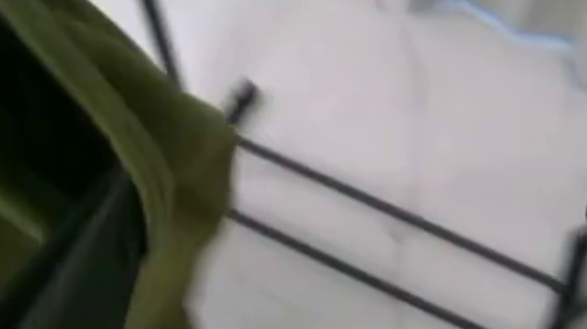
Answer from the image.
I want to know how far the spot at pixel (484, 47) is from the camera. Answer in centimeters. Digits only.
128.8

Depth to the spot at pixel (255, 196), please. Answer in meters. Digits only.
1.118

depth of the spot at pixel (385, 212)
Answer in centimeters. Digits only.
108.1

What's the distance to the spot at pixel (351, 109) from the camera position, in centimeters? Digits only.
121.4

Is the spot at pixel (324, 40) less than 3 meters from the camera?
Yes.

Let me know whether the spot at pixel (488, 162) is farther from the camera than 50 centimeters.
Yes.

